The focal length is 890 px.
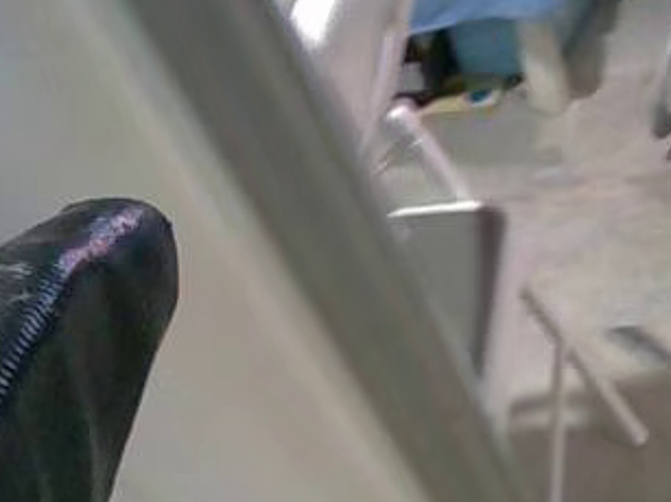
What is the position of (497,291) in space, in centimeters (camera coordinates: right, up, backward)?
(13.3, -3.3, -73.2)

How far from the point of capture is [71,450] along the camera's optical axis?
7.7 cm

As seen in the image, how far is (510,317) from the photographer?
0.727m

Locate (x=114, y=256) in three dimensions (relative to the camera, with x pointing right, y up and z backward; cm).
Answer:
(-2.1, 0.0, -8.6)

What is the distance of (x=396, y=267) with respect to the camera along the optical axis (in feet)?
0.839

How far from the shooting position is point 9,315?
7.1cm

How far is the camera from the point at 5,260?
7.7cm

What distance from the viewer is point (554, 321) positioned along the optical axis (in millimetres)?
878

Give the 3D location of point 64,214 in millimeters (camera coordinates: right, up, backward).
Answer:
(-27, 4, -92)

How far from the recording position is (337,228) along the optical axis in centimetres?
23.8

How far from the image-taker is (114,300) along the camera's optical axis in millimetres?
85

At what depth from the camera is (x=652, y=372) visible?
104.0 cm
